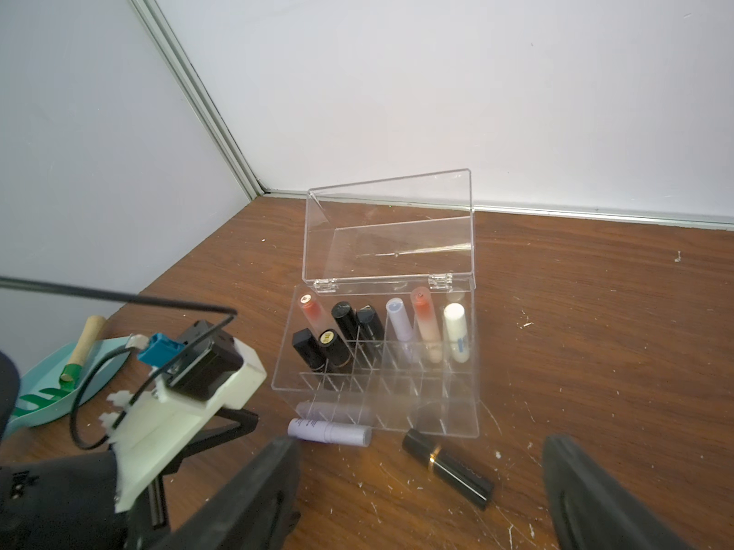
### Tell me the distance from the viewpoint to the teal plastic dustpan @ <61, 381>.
Looks like 498 mm.

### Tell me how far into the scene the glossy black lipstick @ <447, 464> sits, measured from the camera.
The camera is 249 mm from the glossy black lipstick @ <447, 464>.

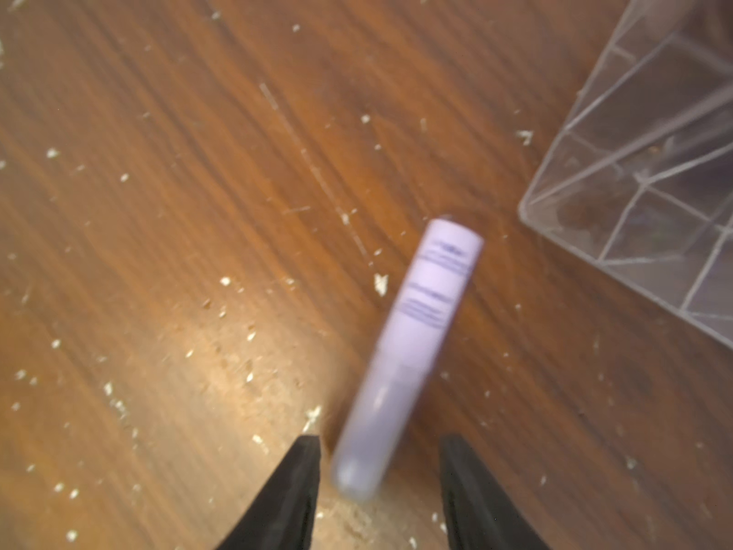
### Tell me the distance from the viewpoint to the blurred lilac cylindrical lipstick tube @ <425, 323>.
Looks like 103 mm.

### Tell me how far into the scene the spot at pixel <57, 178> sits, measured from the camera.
The camera is 118 mm from the spot at pixel <57, 178>.

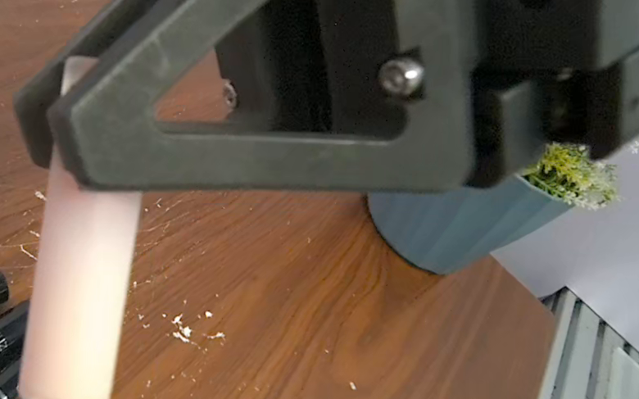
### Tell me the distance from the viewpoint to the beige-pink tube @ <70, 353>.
Looks like 91 mm.

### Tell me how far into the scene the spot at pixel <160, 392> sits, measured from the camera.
The camera is 312 mm from the spot at pixel <160, 392>.

